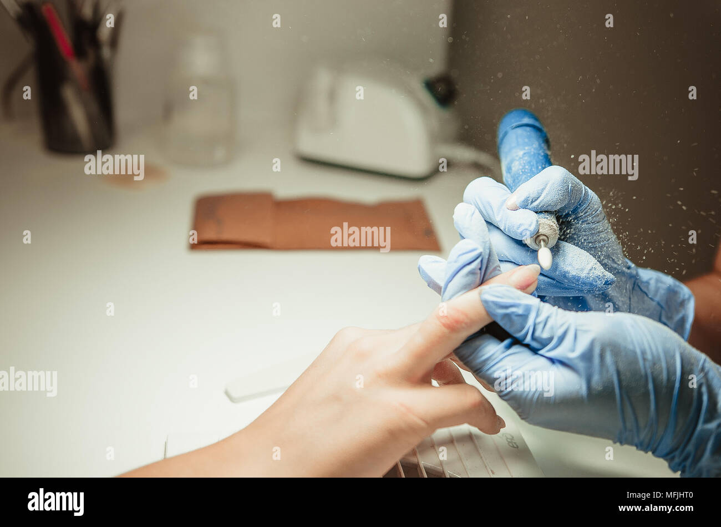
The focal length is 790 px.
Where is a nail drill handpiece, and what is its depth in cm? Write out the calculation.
Location: (524, 167)
Edges: (514, 110), (548, 267)
Apparent span = √((548 - 514)² + (267 - 110)²) = 161 px
Actual span ≈ 9.7 cm
Distance from the camera = focal length · actual span / apparent span = 790 · 9.7 / 161 = 47.6 cm
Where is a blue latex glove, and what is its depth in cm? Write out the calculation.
Location: (575, 250)
Edges: (471, 183), (690, 326)
Apparent span = √((690 - 471)² + (326 - 183)²) = 262 px
Actual span ≈ 14.9 cm
Distance from the camera = focal length · actual span / apparent span = 790 · 14.9 / 262 = 44.9 cm
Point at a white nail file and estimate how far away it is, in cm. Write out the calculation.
Location: (267, 380)
Edges: (228, 396), (316, 356)
Apparent span = √((316 - 228)² + (396 - 356)²) = 97 px
Actual span ≈ 6.5 cm
Distance from the camera = focal length · actual span / apparent span = 790 · 6.5 / 97 = 52.9 cm
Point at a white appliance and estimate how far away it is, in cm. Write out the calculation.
Location: (375, 118)
Edges: (298, 112), (457, 125)
Apparent span = √((457 - 298)² + (125 - 112)²) = 160 px
Actual span ≈ 13.6 cm
Distance from the camera = focal length · actual span / apparent span = 790 · 13.6 / 160 = 67.2 cm
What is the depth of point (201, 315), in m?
0.600
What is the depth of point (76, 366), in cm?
54.5
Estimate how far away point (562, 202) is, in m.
0.428
